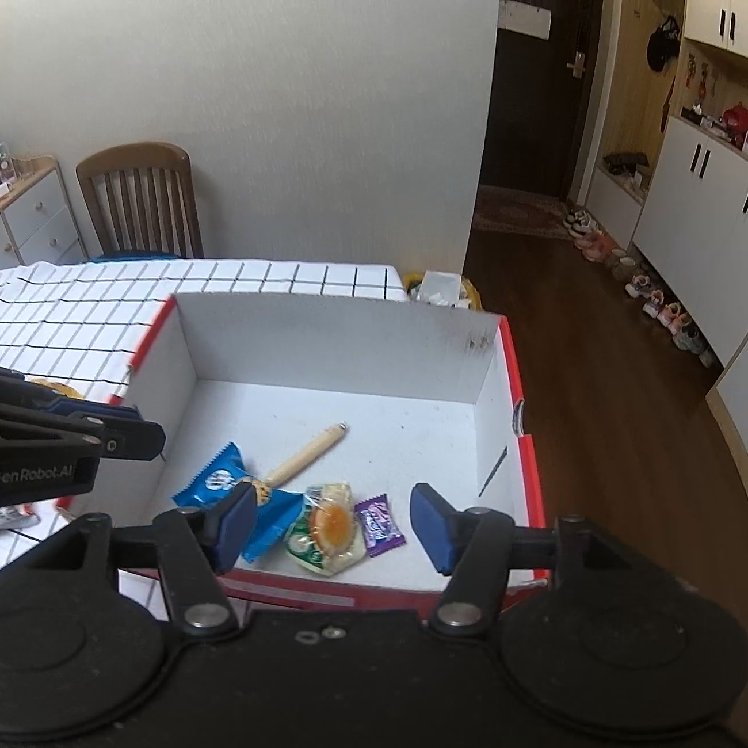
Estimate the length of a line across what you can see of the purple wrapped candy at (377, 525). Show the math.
Physical span ≈ 4.0 cm
Edges: (366, 500), (388, 551)
Span in pixels = sqrt((388 - 366)^2 + (551 - 500)^2) = 56 px
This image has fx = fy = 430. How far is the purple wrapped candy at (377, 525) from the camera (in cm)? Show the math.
Depth = focal length * physical span / span in pixels = 430 * 4.0 / 56 = 30.7 cm
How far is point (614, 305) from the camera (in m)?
1.674
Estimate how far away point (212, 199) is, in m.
1.095
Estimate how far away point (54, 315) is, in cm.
48.2
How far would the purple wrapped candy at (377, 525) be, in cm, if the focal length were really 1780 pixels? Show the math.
Depth = focal length * physical span / span in pixels = 1780 * 4.0 / 56 = 127.1 cm
